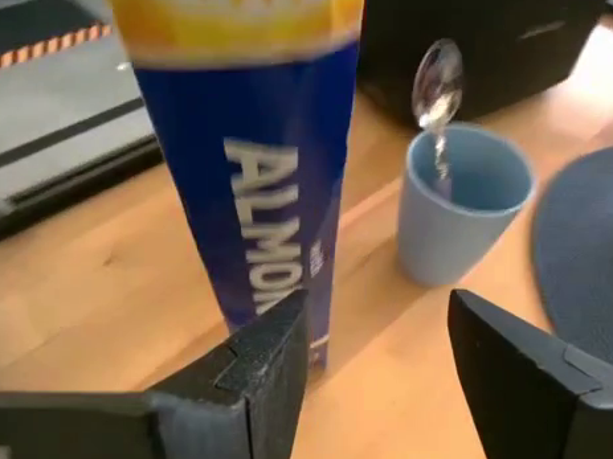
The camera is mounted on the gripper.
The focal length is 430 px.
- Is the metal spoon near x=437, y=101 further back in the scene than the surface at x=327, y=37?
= yes
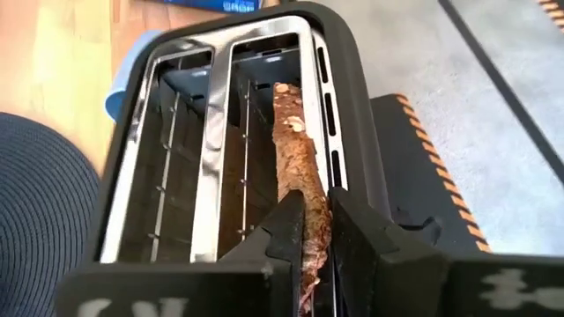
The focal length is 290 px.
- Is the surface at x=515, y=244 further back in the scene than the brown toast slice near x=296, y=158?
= yes
